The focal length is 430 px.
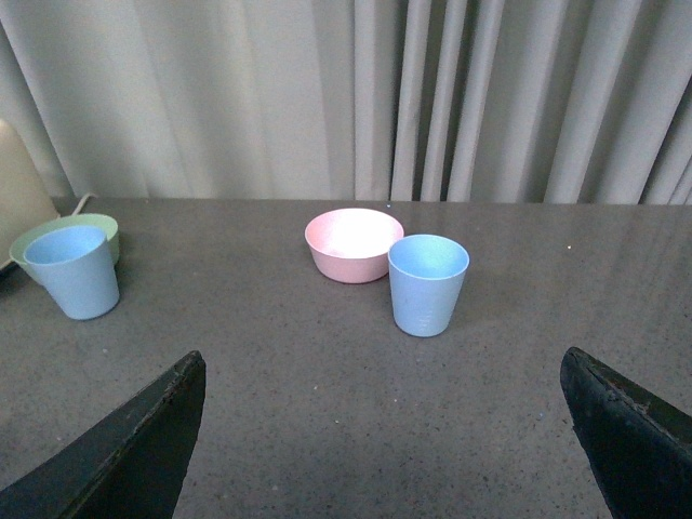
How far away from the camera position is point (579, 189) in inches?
26.16

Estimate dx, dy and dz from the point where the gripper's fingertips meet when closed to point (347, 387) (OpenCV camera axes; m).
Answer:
(-0.007, 0.086, 0.280)

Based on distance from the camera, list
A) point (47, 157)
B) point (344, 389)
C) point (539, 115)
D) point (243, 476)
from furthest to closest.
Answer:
1. point (47, 157)
2. point (539, 115)
3. point (344, 389)
4. point (243, 476)

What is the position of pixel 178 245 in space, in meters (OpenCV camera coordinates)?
(-0.229, -0.026, 0.588)

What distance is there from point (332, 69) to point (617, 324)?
1.526ft

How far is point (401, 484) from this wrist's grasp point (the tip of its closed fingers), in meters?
0.249

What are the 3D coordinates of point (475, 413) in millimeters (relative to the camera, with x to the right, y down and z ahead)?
(107, 124, 356)

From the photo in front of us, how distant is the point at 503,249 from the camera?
56.9 centimetres

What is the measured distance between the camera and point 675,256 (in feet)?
1.801

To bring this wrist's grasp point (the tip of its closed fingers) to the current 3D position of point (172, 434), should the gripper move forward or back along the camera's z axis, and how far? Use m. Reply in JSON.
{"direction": "back", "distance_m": 0.018}

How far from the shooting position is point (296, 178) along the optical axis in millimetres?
691

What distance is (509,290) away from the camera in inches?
19.46

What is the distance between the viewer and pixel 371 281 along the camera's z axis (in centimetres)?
51.0

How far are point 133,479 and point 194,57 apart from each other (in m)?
0.646

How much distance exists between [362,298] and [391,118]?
28.8 cm

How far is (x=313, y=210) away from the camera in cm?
67.0

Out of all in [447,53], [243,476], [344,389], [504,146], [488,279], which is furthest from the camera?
[504,146]

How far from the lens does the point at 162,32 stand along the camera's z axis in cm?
58.1

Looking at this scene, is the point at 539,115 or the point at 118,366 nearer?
the point at 118,366

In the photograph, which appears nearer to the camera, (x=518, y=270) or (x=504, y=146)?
(x=518, y=270)

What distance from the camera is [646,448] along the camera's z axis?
75 mm

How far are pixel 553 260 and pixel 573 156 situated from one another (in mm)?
194

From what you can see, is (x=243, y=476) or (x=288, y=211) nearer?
(x=243, y=476)

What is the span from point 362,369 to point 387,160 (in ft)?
1.212

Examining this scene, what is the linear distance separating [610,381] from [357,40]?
21.86 inches

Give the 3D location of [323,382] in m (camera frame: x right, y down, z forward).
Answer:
(-0.020, 0.105, 0.385)

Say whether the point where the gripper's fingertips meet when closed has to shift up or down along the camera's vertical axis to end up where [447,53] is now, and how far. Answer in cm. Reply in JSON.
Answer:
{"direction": "up", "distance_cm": 29.5}
